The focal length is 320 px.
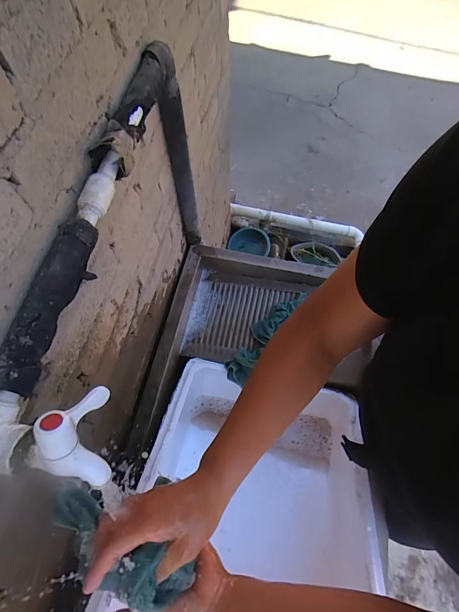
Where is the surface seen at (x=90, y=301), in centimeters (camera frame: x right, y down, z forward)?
(-18.5, -0.5, 42.9)

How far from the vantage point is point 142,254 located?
1.897ft

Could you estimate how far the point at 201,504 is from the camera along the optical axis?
31.1cm

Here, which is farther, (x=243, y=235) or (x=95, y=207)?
(x=243, y=235)

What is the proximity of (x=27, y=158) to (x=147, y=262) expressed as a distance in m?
0.320

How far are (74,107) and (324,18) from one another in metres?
2.162

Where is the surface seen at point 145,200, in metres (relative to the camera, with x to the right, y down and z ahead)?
(-0.141, -0.176, 0.550)

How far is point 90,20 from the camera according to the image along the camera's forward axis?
0.348 meters

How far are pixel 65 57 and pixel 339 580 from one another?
0.904 m

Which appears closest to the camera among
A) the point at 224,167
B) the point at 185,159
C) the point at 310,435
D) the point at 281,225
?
the point at 185,159

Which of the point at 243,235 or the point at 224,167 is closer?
the point at 224,167

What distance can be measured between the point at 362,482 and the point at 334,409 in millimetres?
183

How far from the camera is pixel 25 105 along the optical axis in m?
0.283

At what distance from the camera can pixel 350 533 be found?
64.9 centimetres

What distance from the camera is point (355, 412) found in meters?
0.677

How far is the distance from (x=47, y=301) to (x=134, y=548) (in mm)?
246

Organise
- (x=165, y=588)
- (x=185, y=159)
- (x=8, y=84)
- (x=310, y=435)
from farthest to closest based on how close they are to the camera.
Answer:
1. (x=310, y=435)
2. (x=185, y=159)
3. (x=165, y=588)
4. (x=8, y=84)

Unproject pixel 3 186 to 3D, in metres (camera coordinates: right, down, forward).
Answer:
(-0.186, -0.097, 0.271)

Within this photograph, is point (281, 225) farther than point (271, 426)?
Yes

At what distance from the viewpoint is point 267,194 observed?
5.453ft

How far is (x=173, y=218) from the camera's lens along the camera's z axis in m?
0.712

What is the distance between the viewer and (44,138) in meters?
0.307

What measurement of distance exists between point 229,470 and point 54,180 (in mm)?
348
